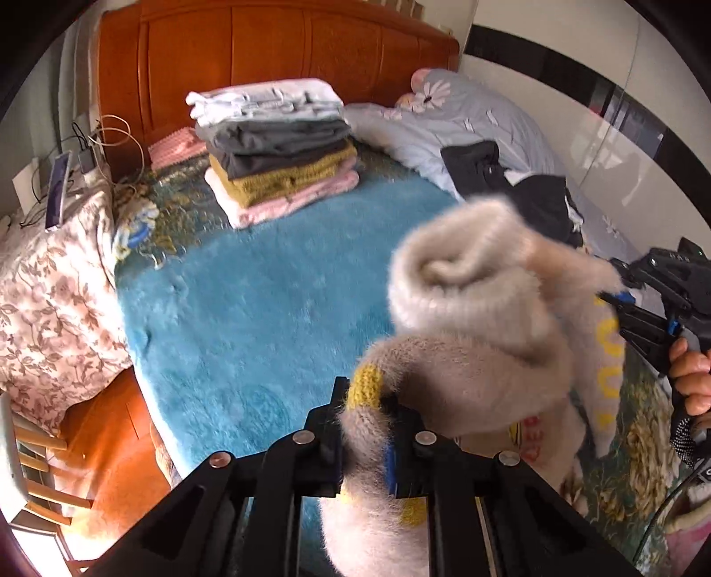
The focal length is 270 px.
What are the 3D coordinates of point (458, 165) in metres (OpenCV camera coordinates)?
(0.255, -0.379, 0.600)

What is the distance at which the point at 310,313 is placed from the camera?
1.143ft

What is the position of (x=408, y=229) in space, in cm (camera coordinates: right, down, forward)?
(9.5, -16.1, 50.8)

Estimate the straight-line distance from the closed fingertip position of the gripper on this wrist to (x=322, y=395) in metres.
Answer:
0.167

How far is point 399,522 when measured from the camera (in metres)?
0.072

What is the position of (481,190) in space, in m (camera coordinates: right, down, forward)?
(0.290, -0.293, 0.562)

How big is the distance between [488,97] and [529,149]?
26.9 cm

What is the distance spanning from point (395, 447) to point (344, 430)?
1.9 centimetres

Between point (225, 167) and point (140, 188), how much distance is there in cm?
35.6

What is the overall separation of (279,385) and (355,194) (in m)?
0.445

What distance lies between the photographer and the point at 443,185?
0.637 metres

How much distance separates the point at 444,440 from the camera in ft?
0.246

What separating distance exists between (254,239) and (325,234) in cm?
12.2

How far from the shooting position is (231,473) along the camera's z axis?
6.0 cm

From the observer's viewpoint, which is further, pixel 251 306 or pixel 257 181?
pixel 257 181

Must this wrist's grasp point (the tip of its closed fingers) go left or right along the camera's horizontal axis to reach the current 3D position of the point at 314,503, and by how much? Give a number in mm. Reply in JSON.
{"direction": "left", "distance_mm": 43}

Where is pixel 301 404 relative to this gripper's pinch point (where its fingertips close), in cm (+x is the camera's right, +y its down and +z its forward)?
(-6.1, 6.3, 14.2)

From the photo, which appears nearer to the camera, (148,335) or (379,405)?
(379,405)

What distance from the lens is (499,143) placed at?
72.5 centimetres

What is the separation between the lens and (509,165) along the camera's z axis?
0.714 meters

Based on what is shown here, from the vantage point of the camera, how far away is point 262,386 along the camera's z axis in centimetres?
27.7

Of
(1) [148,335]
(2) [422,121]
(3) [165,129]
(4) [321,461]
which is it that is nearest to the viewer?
(4) [321,461]

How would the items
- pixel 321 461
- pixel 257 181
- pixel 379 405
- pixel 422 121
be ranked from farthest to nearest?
pixel 422 121
pixel 257 181
pixel 379 405
pixel 321 461

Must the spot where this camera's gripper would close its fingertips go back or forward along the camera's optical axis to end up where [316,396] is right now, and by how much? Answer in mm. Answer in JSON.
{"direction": "forward", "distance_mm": 151}

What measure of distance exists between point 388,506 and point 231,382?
249 mm

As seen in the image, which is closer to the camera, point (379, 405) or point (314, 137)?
point (379, 405)

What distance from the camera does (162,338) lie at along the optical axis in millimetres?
282
